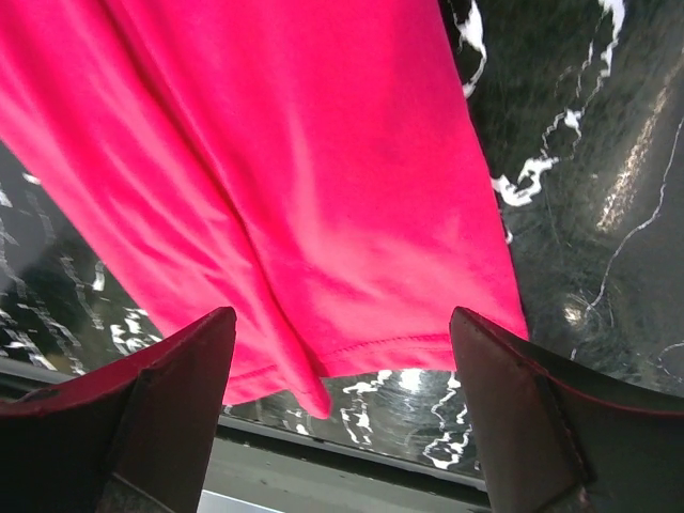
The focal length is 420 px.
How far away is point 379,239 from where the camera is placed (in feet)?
0.620

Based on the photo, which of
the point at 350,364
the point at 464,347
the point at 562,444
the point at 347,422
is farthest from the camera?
the point at 347,422

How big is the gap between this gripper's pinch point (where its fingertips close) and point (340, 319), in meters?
0.068

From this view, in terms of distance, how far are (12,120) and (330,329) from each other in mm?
177

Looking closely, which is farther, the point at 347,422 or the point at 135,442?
the point at 347,422

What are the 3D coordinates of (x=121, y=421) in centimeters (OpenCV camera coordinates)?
(-4.1, 2.9, 7.5)

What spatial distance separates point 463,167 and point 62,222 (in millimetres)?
221

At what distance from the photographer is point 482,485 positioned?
1.018 feet

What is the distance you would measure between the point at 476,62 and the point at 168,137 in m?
0.123

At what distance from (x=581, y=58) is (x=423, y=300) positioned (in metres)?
0.119

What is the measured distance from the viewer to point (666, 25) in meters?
0.120

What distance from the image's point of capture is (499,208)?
0.550ft

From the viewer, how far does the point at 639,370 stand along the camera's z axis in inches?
7.96

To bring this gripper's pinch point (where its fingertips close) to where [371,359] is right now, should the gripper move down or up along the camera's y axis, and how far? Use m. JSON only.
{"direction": "down", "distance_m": 0.034}

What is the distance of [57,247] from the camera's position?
0.822 feet

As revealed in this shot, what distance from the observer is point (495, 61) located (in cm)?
13.5

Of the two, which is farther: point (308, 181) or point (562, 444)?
point (308, 181)

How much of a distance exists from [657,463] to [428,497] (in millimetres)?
327

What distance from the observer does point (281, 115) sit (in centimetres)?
16.2

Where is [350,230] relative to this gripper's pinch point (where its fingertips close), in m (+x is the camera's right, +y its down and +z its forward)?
(0.003, -0.033, 0.038)

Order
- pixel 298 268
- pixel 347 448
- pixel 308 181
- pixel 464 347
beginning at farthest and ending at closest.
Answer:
pixel 347 448 > pixel 298 268 > pixel 308 181 > pixel 464 347

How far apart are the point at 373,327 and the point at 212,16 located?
0.153 meters

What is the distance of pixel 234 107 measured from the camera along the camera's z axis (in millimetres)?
162

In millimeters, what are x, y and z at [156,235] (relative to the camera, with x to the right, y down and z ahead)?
(-97, -13, 212)

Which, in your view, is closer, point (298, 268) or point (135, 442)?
point (135, 442)

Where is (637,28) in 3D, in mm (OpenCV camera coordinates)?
(85, -68, 122)

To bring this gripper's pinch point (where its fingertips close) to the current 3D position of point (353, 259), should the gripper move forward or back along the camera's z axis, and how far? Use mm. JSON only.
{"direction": "forward", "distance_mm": 50}
